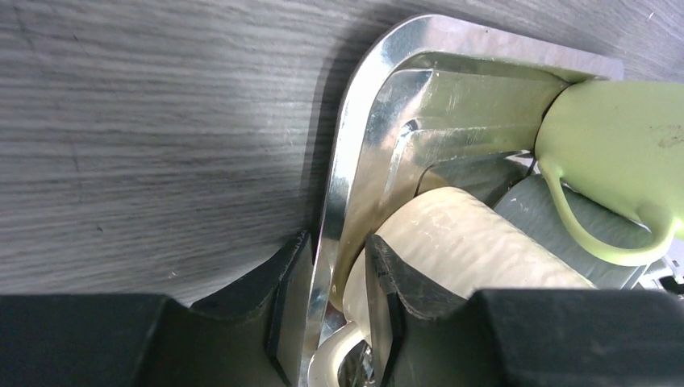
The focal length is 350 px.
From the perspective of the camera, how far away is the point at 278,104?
0.372 feet

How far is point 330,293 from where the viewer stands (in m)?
0.16

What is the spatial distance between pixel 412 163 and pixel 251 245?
0.273ft

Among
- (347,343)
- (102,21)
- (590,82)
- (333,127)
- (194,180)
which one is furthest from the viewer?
(590,82)

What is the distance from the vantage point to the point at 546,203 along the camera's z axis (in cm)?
22.3

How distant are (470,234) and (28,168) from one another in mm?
151

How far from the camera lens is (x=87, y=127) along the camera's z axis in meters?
0.09

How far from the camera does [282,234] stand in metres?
0.14

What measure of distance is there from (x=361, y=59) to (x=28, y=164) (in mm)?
95

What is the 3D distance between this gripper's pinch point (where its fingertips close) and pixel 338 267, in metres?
0.02

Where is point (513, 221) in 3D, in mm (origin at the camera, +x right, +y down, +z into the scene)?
(112, 17, 226)

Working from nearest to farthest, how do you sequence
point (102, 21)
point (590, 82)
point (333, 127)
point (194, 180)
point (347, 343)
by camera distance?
point (102, 21) → point (194, 180) → point (333, 127) → point (347, 343) → point (590, 82)

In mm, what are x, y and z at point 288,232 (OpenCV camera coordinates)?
(-22, 15, 144)

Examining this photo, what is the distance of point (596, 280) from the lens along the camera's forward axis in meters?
0.19

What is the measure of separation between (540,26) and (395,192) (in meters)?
0.12

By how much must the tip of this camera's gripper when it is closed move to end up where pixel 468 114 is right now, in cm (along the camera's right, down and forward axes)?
(6.6, -5.9, 2.5)

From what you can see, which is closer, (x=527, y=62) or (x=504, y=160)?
(x=527, y=62)

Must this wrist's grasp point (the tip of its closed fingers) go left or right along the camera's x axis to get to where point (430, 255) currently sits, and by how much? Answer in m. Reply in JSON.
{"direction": "right", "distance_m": 0.041}

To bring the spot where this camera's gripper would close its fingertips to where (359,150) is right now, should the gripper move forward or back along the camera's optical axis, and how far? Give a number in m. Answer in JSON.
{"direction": "back", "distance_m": 0.020}

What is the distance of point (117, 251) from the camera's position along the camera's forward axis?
10.6 centimetres

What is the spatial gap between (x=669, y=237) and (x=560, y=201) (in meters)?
0.05

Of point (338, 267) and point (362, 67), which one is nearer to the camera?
point (362, 67)

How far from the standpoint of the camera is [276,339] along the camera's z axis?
0.234 ft

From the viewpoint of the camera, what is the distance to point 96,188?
94 mm

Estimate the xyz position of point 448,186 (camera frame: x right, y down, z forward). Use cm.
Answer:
(6.0, -0.5, 19.5)

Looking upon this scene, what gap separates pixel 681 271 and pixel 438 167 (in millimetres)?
240
